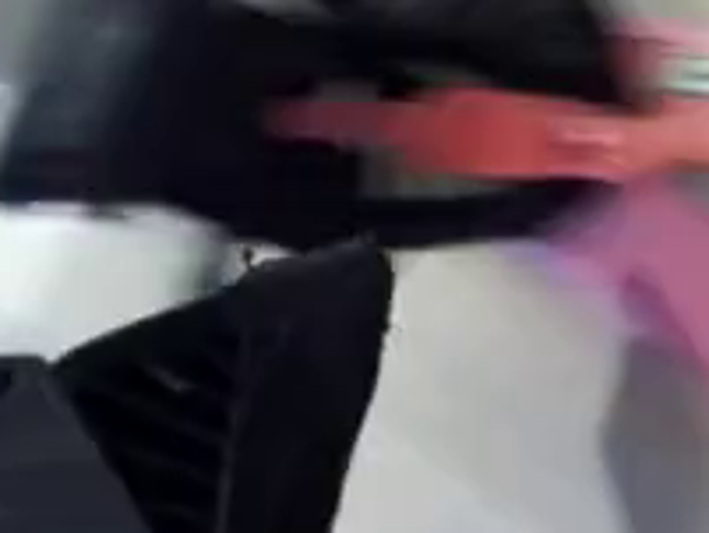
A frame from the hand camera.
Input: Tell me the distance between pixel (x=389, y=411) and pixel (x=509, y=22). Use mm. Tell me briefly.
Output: A straight line from pixel (x=389, y=411) to pixel (x=509, y=22) would be 166 millimeters long.
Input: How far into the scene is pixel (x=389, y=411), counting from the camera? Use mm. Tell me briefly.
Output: Pixel (x=389, y=411) has a depth from the camera of 400 millimeters.
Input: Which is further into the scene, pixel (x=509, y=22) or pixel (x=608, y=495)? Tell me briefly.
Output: Depth comparison of pixel (x=509, y=22) and pixel (x=608, y=495): the farther is pixel (x=608, y=495).
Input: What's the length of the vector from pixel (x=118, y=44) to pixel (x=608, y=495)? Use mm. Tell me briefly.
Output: The Euclidean distance from pixel (x=118, y=44) to pixel (x=608, y=495) measures 201 millimeters.
